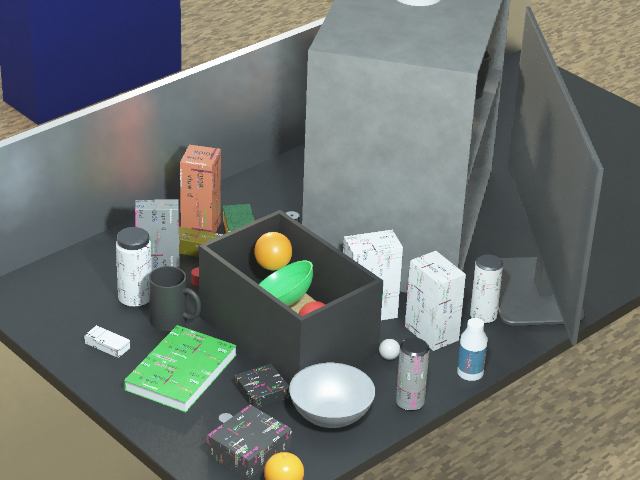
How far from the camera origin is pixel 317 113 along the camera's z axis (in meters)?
3.130

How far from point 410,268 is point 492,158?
62.5 centimetres

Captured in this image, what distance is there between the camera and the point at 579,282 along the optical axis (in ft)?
9.679

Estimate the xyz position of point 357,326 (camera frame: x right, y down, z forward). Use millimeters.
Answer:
(70, 161, 3064)

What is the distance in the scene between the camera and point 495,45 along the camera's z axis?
3.521 m

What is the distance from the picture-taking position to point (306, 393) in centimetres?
301.1

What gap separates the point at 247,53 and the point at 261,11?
2648 millimetres

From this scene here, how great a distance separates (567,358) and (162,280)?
162.4 cm

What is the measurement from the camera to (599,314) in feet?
10.742

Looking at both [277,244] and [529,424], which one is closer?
[277,244]

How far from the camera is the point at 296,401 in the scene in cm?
297.6

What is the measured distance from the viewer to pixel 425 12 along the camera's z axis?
320.5 centimetres

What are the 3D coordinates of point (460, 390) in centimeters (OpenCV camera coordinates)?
(26.1, 27.9, 306.4)

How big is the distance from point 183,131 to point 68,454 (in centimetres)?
78.9

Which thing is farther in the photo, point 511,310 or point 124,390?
point 511,310

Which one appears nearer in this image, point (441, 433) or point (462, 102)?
point (462, 102)

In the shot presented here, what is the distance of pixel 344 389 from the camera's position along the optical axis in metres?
3.026
